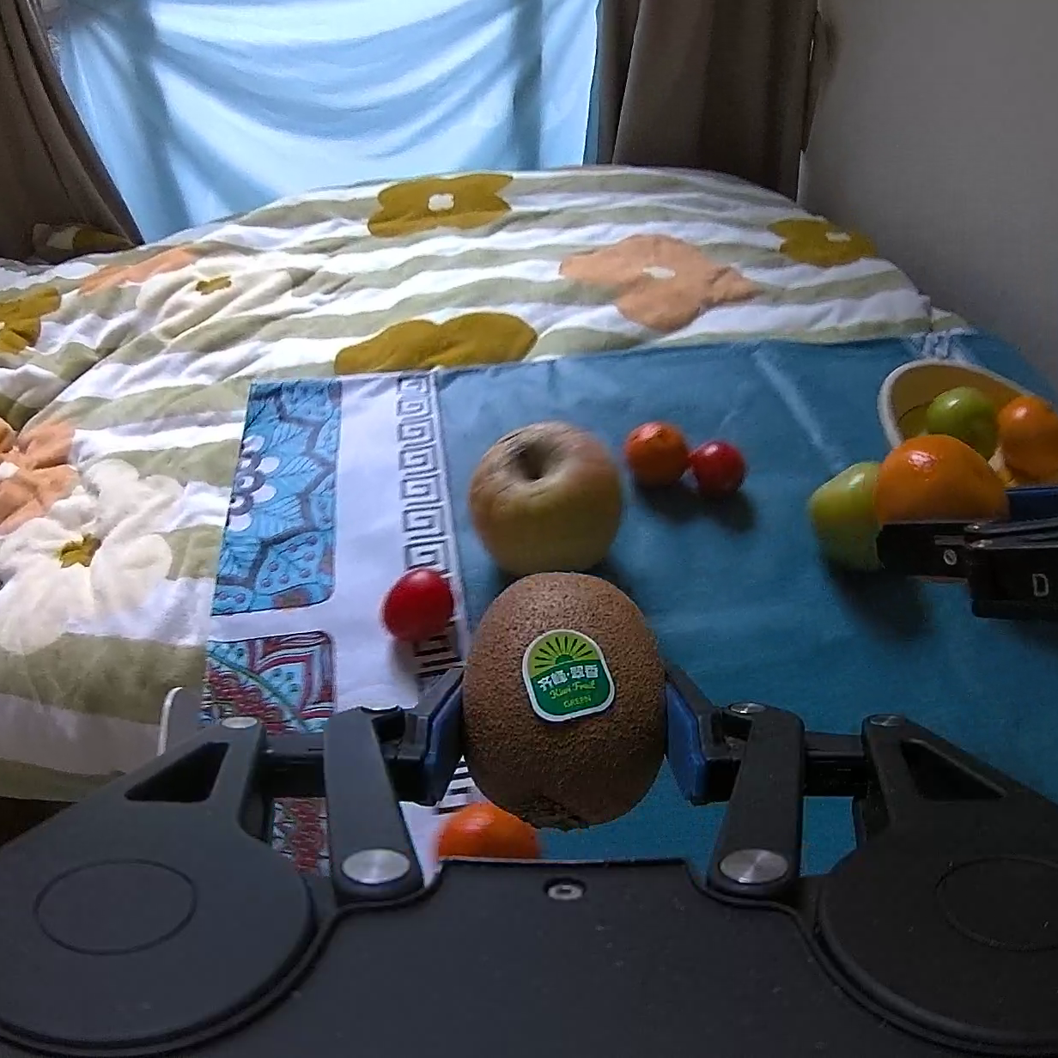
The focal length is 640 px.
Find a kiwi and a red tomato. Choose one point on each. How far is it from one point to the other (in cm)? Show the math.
Kiwi: pixel (564, 702), depth ~ 12.4 cm
Red tomato: pixel (416, 610), depth ~ 27.3 cm
Gap across the image ~ 6.5 cm
Depth gap = 27.3 - 12.4 = 14.9 cm
Total distance = sqrt(gap across the image**2 + depth gap**2) = sqrt(6.5**2 + 14.9**2) = 16.3 cm
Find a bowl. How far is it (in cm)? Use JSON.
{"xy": [908, 392], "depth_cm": 39.5}
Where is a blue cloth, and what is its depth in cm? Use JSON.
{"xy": [234, 90], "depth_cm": 106.6}
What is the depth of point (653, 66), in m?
1.16
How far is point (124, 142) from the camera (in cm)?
104.1
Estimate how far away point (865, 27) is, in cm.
94.2
